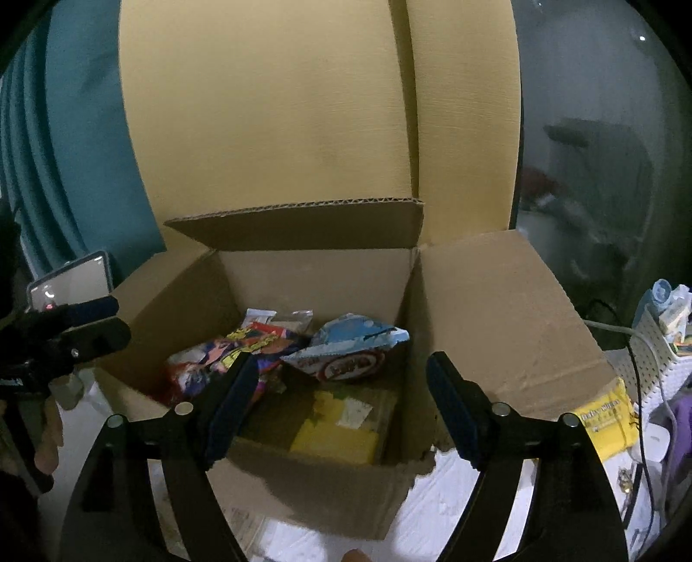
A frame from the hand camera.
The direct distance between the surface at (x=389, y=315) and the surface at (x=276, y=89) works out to 29.5 cm.
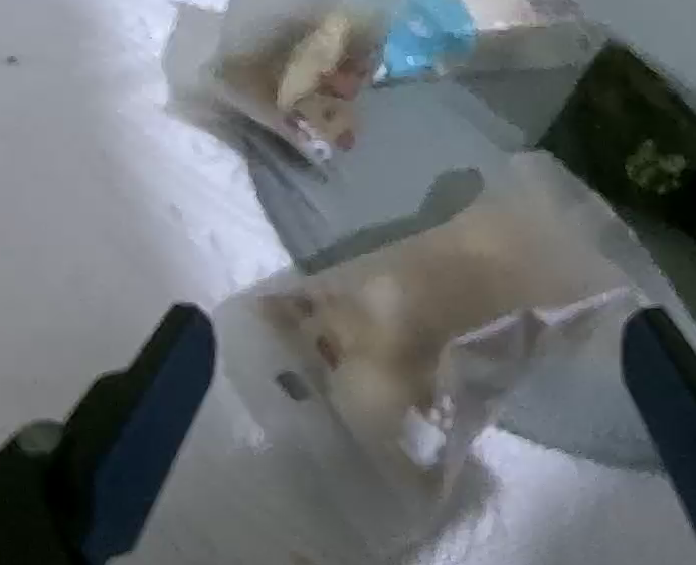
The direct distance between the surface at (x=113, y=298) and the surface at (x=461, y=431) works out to 9.9 cm.
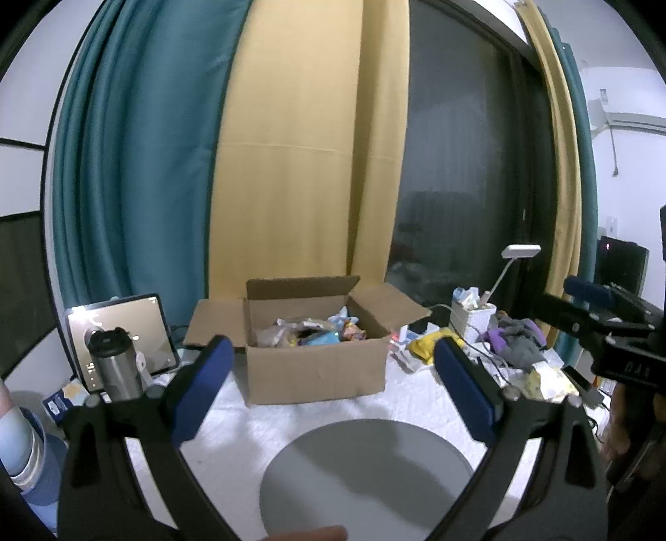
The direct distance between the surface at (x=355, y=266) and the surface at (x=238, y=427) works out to 45.6 cm.
